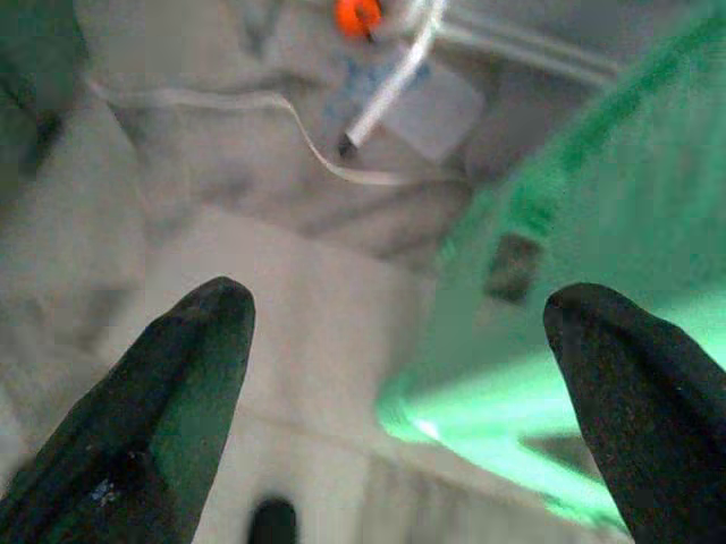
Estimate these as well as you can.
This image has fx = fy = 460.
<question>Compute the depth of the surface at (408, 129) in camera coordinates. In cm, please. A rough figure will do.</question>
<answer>The depth is 79 cm.</answer>
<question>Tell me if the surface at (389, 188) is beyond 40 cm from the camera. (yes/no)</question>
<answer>Yes.</answer>
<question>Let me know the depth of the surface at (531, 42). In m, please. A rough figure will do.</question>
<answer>I'd say 0.61 m.</answer>
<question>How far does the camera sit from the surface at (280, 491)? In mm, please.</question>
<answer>About 591 mm from the camera.</answer>
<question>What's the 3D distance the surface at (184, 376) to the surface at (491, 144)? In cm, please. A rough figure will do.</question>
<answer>My estimate is 75 cm.</answer>
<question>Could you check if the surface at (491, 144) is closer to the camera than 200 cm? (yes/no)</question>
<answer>Yes.</answer>
